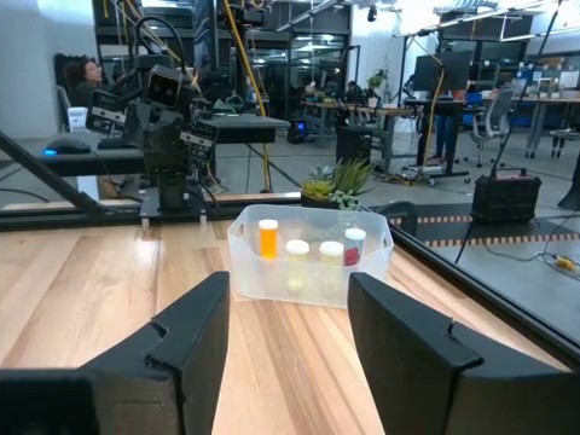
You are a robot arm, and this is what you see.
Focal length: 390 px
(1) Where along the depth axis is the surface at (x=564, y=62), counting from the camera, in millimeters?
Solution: Approximately 4678 mm.
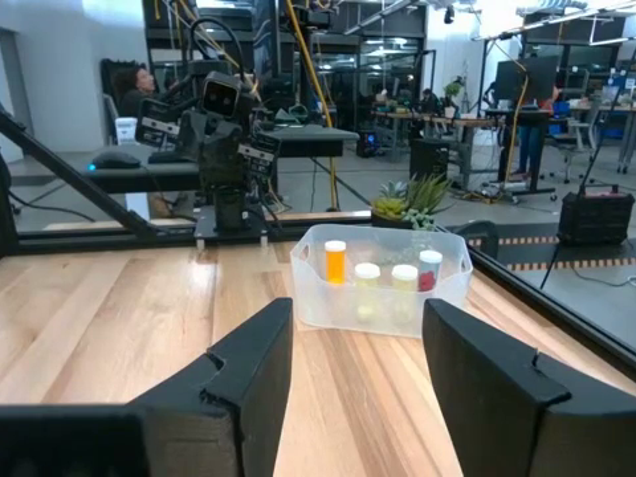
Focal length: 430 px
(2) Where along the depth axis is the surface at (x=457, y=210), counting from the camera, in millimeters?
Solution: Approximately 4168 mm.
